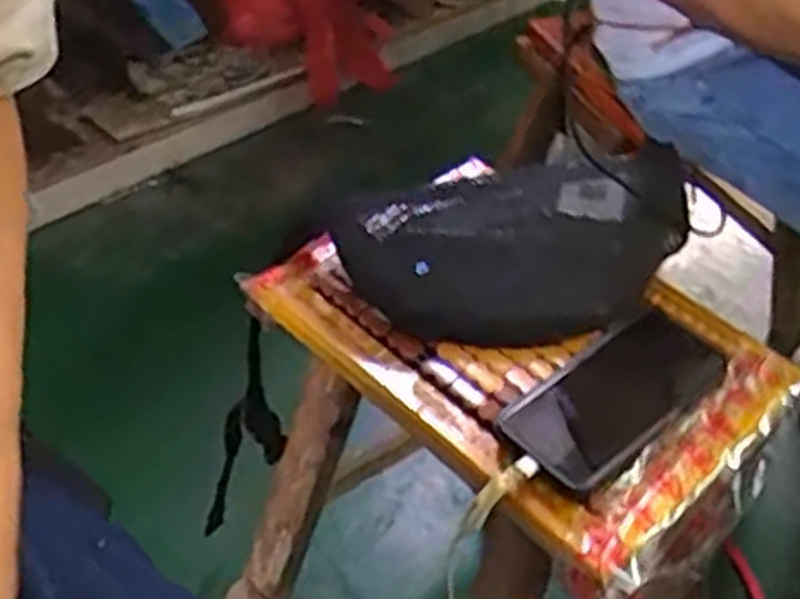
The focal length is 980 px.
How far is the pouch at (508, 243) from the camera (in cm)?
75.7
